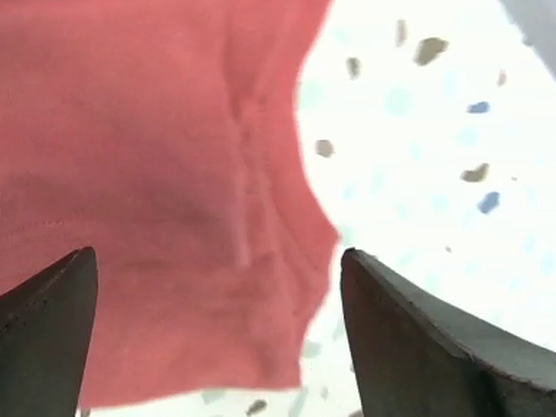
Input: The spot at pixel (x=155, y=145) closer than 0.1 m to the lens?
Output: No.
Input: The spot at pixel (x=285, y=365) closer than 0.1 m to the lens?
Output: No.
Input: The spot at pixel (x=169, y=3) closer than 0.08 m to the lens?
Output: No.
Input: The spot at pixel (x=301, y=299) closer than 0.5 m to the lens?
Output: Yes.
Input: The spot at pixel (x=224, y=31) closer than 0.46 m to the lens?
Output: Yes.
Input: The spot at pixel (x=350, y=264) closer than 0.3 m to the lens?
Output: Yes.
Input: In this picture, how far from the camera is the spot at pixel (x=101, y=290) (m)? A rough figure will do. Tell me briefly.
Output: Somewhere near 0.20 m.
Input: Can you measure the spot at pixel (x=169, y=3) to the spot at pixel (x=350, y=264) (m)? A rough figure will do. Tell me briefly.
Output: Looks like 0.11 m.
